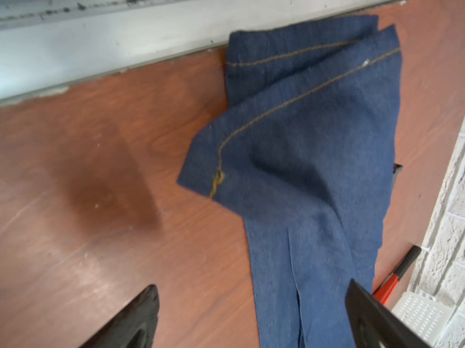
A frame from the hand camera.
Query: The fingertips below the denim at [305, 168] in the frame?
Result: Yes
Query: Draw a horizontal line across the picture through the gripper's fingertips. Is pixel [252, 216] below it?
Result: No
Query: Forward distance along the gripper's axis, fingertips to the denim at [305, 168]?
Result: Roughly 5.7 centimetres
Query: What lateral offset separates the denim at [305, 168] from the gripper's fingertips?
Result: 3.6 centimetres right
